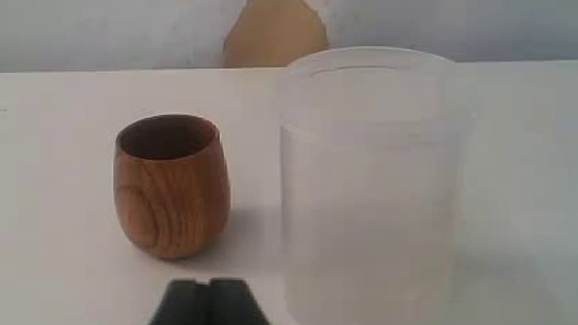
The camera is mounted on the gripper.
The wooden cup near (x=172, y=188) — how wide is it in reality, in m?
Answer: Approximately 0.072 m
